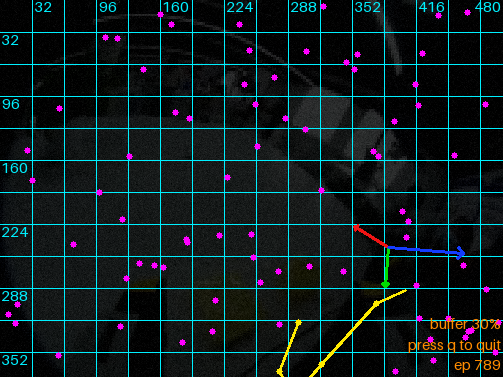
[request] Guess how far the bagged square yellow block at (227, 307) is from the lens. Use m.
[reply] ~0.172 m
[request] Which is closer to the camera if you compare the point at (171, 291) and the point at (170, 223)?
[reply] the point at (171, 291)
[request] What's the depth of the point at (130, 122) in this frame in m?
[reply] ~0.559 m
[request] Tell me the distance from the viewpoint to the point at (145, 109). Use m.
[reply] ~1.973 m
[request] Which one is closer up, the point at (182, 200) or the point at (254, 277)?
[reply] the point at (254, 277)
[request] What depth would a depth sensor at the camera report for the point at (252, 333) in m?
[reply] ~0.186 m
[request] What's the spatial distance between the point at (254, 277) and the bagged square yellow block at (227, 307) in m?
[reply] ~0.102 m
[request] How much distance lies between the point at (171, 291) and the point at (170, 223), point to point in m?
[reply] ~0.131 m
